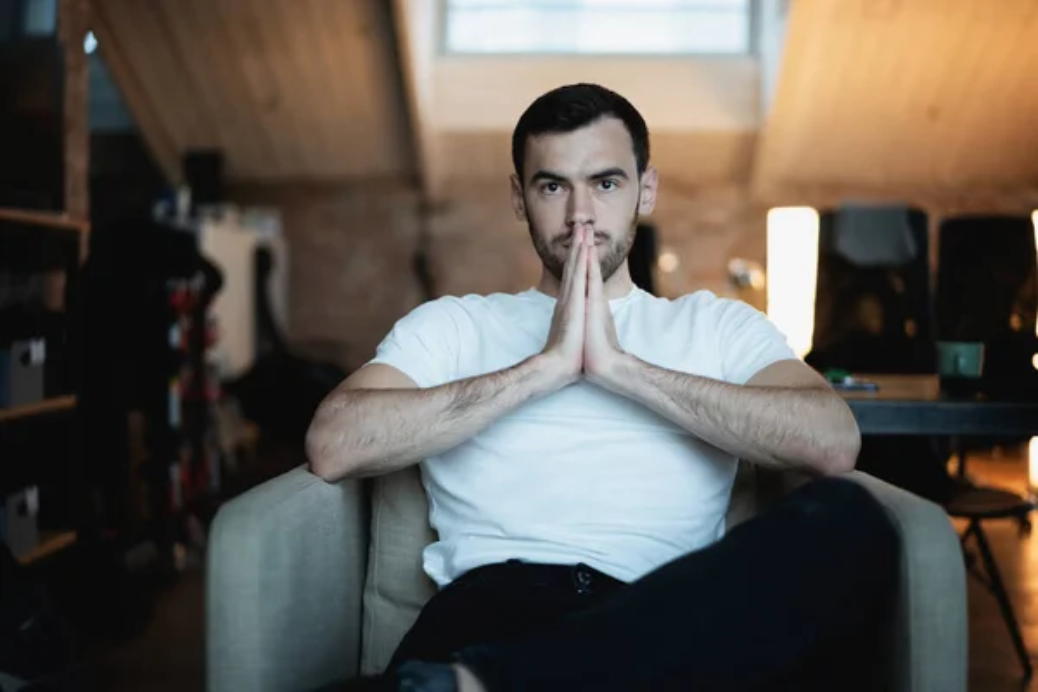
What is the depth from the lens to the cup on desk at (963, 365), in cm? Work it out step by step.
Edge pixels: (961, 341), (961, 397)
True size parallel to the image plane ≈ 11.0 cm
Apparent size = 397 − 341 = 56 px
Focal length ≈ 1060 px
Depth = focal length × true size ÷ apparent size = 1060 × 11.0 ÷ 56 = 208.2 cm
